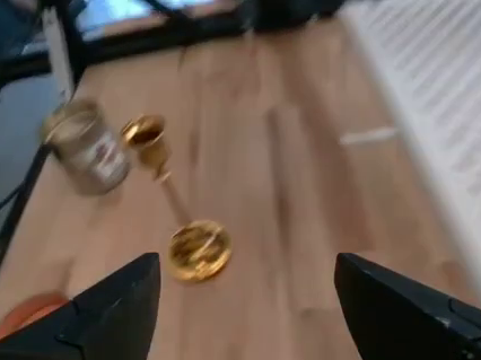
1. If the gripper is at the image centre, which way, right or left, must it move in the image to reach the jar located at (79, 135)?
Left.
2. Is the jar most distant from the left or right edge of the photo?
Right.
